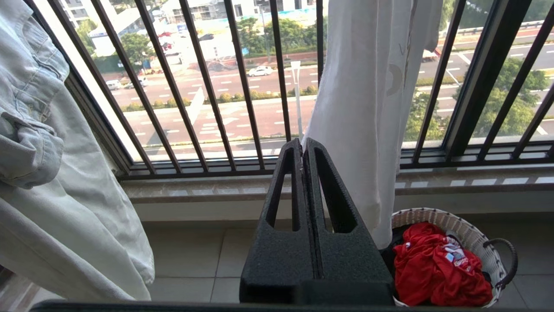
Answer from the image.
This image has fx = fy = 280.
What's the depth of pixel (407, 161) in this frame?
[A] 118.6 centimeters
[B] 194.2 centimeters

A

